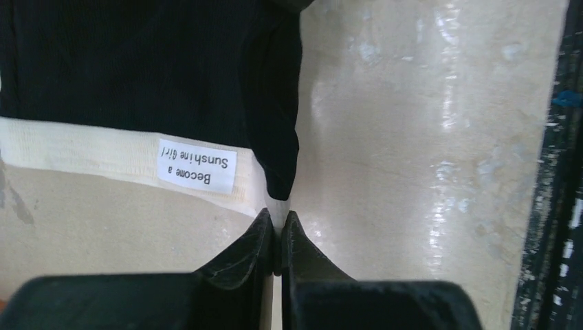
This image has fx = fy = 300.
The depth at the black fabric seen at [137, 62] is 19.2 centimeters.
The waistband label seen at [197, 168] sits 20.2 centimeters from the camera.
The distance between the camera and pixel [452, 267] comes out to 19.5 centimeters.
The depth of pixel [271, 77] is 17.9 centimeters.
